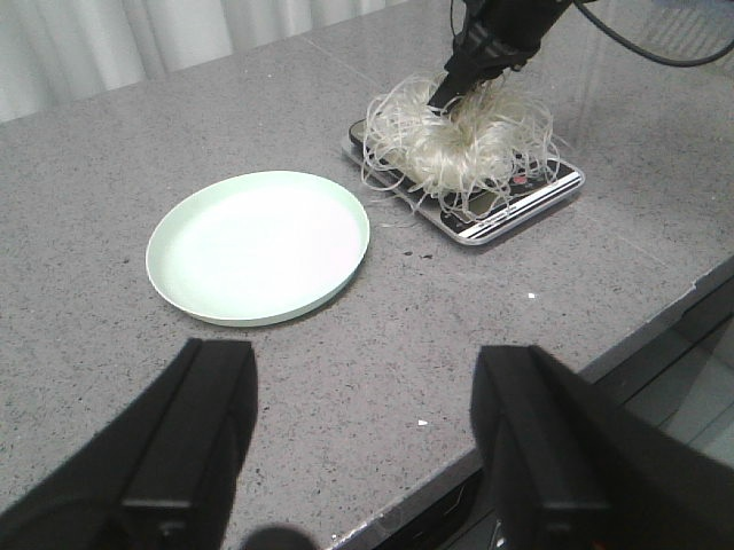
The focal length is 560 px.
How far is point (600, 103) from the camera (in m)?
0.639
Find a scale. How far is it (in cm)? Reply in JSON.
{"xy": [533, 195], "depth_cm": 48.8}
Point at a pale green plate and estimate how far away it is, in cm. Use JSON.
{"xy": [258, 249], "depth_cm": 47.8}
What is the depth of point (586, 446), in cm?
8.3
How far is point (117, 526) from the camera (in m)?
0.068
